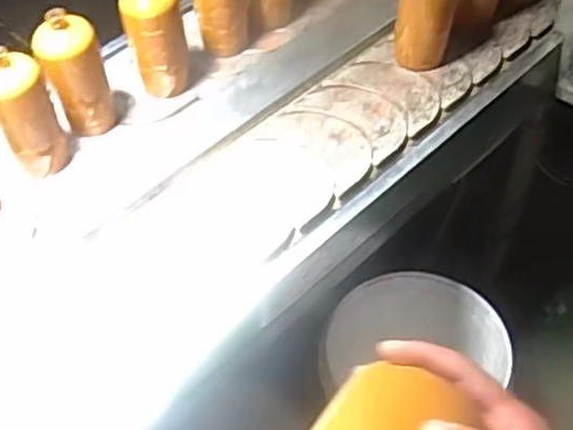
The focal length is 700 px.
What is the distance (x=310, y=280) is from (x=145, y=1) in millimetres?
453

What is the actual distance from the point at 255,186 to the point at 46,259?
0.975 ft

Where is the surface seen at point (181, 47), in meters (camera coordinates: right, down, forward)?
(-0.157, -0.249, 1.048)

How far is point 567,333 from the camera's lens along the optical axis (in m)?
1.597

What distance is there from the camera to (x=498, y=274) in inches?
57.73

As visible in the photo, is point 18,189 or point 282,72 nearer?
point 18,189

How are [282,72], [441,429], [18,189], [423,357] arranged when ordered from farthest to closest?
[282,72] > [18,189] > [423,357] > [441,429]

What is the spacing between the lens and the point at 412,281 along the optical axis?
124.1cm

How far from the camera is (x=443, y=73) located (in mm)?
1086

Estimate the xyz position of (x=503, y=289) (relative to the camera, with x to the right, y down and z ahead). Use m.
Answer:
(0.451, 0.156, 1.479)

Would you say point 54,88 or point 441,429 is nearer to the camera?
point 441,429

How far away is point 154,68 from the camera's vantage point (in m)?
1.050

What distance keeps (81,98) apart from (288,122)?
0.993 ft

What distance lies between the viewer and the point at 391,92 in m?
1.071

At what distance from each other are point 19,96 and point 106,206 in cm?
18.4

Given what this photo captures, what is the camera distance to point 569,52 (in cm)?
111.2

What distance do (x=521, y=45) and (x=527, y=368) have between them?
0.707 meters

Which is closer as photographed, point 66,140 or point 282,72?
point 66,140

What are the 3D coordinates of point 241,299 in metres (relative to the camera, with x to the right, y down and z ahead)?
(-0.058, 0.107, 0.878)

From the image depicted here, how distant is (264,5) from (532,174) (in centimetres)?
63.4

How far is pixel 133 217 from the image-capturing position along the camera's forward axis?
3.129 ft

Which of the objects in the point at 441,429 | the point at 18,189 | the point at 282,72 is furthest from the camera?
the point at 282,72

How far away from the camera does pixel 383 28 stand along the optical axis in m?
1.170
